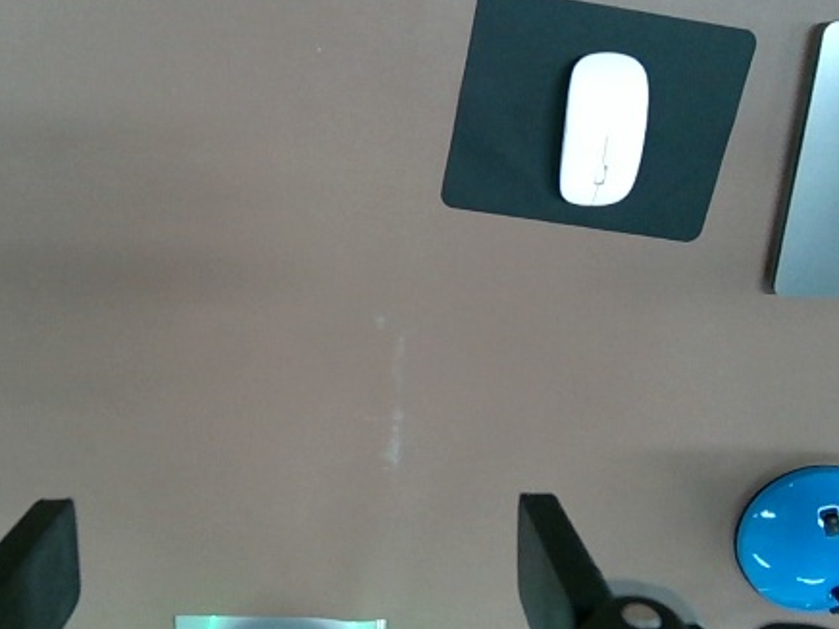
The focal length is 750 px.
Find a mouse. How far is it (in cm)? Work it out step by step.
Pixel: (609, 89)
Opposite edges: (596, 207), (613, 52)
Size in the image = √((613 - 596)² + (207 - 52)²) = 156 px
Physical size ≈ 11.3 cm
Distance from the camera = focal length · physical size / size in the image = 750 · 11.3 / 156 = 54.3 cm
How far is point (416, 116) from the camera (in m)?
0.55
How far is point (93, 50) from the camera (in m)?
0.53
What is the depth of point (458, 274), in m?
0.59
